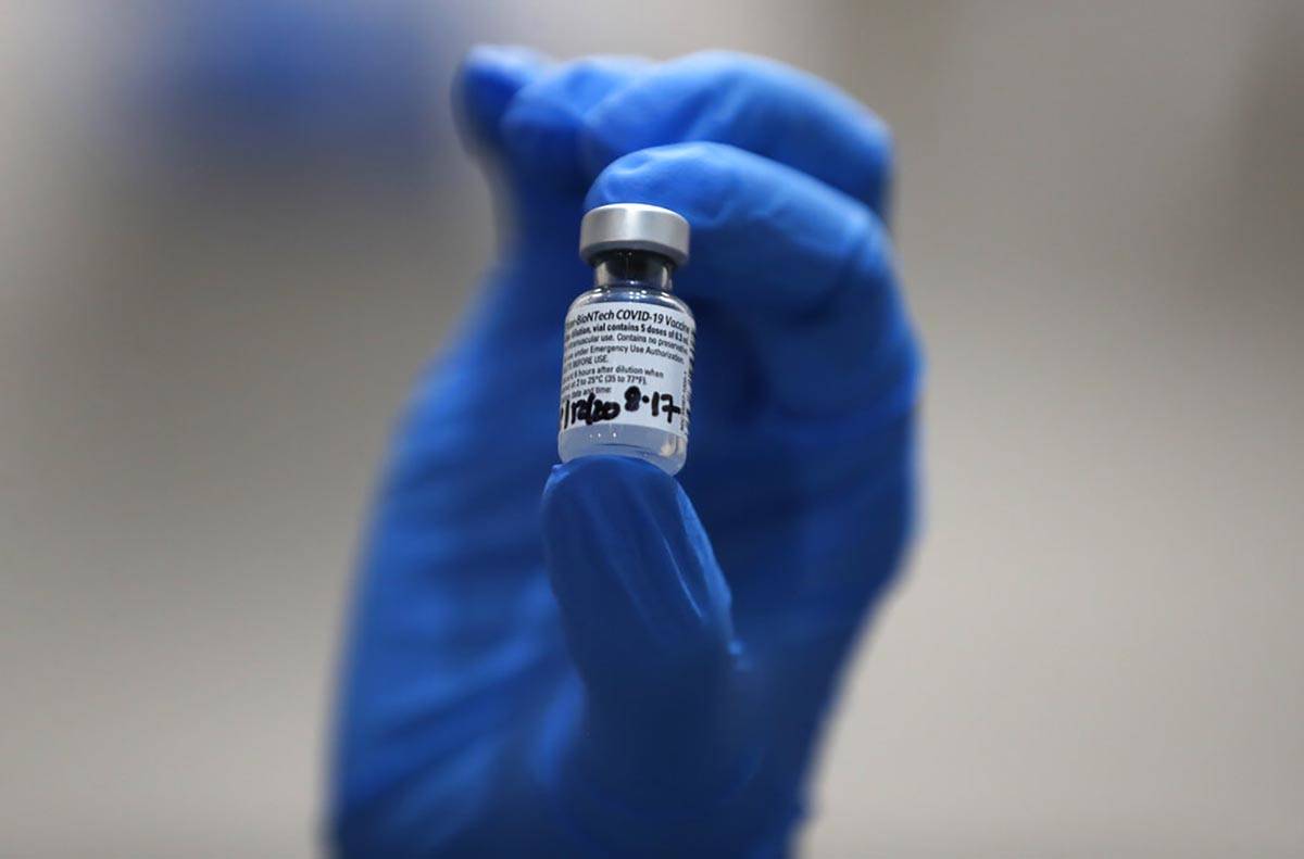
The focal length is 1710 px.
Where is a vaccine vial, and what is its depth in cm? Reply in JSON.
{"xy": [630, 342], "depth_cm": 20.4}
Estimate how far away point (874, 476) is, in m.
0.30
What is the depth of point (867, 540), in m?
0.30
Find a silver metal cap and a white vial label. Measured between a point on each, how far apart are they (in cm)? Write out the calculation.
Silver metal cap: at (634, 231), depth ≈ 21.2 cm
White vial label: at (627, 366), depth ≈ 20.3 cm
Offset in the image plane ≈ 1.7 cm
Depth offset = 21.2 − 20.3 = 0.9 cm
Distance = √(offset in the image plane² + depth offset²) = √(1.7² + 0.9²) = 1.9 cm
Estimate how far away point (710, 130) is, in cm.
26.4
